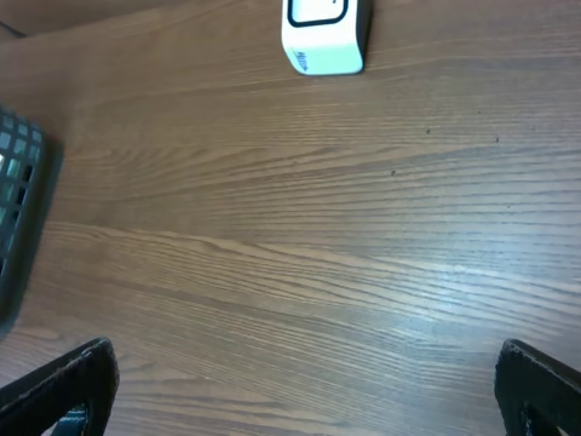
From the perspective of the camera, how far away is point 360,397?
37.9 centimetres

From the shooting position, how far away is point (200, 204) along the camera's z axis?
20.57 inches

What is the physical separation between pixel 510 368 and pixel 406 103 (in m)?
0.384

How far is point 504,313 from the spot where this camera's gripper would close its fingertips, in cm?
31.2

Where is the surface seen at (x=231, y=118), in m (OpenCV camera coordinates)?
(-0.079, -0.135, 0.533)

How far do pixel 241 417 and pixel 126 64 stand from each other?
0.575 m

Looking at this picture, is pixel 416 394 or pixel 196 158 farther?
pixel 196 158

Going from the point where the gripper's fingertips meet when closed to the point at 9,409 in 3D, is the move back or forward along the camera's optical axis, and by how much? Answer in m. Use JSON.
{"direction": "back", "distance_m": 0.031}

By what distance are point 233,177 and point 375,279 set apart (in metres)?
0.226

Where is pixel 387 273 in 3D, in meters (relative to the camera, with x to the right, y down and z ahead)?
(0.099, 0.056, 0.394)

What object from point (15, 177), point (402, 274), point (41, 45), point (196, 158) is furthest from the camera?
point (41, 45)

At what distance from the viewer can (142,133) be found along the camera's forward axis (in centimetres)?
60.6

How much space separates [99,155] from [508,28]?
0.594m

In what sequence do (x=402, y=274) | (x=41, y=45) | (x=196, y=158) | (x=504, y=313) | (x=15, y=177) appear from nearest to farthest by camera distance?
(x=504, y=313)
(x=402, y=274)
(x=196, y=158)
(x=15, y=177)
(x=41, y=45)

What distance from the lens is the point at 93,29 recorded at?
0.733 m

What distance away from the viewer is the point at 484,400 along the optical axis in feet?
1.091

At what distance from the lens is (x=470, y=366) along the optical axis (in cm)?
34.3

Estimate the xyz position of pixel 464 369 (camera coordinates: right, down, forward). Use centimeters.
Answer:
(15.6, 13.6, 34.5)

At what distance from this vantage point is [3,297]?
2.086 feet

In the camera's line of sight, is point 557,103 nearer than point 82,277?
Yes

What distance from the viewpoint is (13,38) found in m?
0.891

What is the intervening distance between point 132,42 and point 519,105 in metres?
0.606

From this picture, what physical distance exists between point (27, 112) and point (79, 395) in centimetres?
86.1

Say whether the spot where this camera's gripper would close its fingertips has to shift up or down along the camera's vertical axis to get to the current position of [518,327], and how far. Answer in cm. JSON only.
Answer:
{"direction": "down", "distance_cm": 6.1}

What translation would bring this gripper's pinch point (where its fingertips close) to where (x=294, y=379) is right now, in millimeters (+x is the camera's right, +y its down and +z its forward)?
(2, 135, 317)

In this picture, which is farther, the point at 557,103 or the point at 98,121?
the point at 98,121

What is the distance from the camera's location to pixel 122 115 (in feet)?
2.089
